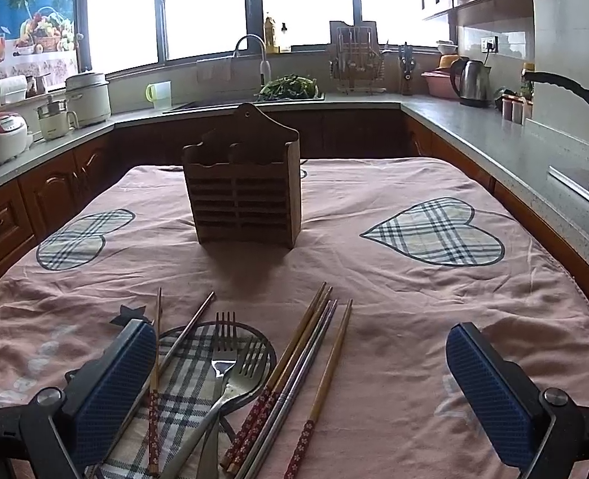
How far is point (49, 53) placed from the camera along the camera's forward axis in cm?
168.0

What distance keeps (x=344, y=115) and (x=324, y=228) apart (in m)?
1.121

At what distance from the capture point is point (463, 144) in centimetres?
74.8

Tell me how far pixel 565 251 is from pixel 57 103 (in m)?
1.998

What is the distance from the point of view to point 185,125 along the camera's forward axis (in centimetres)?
155.7

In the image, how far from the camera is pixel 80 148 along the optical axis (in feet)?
4.387

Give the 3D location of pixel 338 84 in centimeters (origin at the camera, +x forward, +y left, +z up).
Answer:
(177.7, -24.4, 85.3)

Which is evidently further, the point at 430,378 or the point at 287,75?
the point at 287,75

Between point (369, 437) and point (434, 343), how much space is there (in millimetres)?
108

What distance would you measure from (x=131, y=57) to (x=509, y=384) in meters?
2.738

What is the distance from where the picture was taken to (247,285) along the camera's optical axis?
1.290 feet

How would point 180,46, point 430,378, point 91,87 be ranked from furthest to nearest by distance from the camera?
1. point 180,46
2. point 91,87
3. point 430,378

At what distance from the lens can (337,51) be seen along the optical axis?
5.492ft

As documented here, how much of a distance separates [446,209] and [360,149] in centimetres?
109.6

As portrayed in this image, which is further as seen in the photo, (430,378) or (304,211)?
(304,211)

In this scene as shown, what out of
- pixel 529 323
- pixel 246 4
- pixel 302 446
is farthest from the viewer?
pixel 246 4

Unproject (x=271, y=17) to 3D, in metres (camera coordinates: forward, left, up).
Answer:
(1.786, 0.143, 1.329)

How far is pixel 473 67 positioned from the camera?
1.320 m

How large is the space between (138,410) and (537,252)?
1.653ft

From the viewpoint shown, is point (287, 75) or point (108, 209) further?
point (287, 75)

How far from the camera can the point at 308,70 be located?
1.878 meters

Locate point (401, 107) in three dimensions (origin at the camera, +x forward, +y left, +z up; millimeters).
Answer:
(1405, -472, 577)

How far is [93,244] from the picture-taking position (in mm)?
493
